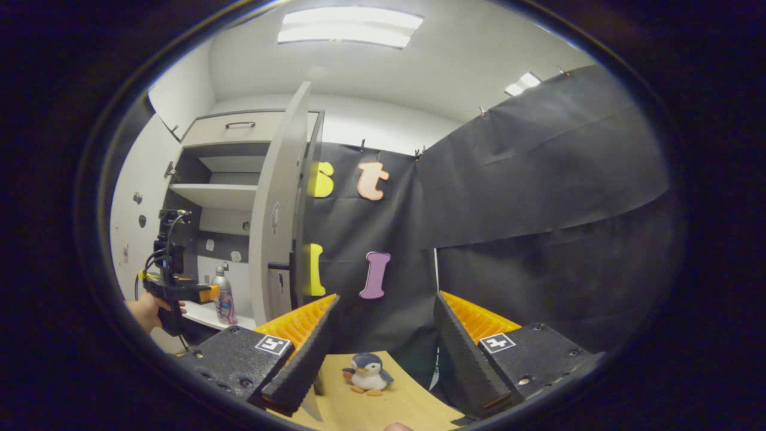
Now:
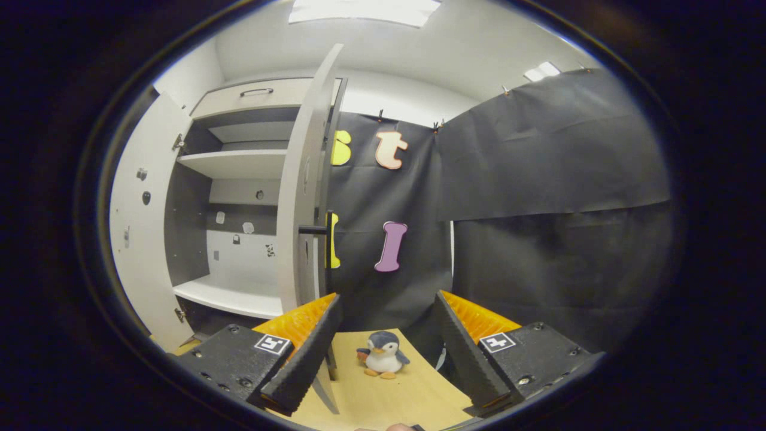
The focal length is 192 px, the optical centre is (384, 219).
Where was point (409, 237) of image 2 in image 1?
[393, 266]
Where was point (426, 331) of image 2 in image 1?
[413, 353]
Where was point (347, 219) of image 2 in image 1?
[331, 249]
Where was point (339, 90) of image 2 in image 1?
[316, 123]
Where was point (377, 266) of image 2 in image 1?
[362, 293]
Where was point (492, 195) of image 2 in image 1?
[472, 220]
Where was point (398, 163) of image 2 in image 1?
[380, 193]
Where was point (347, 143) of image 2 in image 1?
[330, 175]
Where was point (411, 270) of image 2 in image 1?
[396, 297]
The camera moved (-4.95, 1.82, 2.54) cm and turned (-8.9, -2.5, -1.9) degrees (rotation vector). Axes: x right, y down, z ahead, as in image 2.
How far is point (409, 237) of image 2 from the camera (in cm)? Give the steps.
Same point in image 1: (393, 266)
Lens distortion: small
With the camera's turn undone = (393, 266) rotated by (8.9, 2.5, 1.9) degrees = (400, 236)
Parallax in x = 400 - 409 = -9 px, too small to triangulate
Depth ≈ 107.2 cm
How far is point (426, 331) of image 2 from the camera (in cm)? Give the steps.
Same point in image 1: (413, 353)
Lens distortion: too large to triangulate
Depth ≈ 100.3 cm
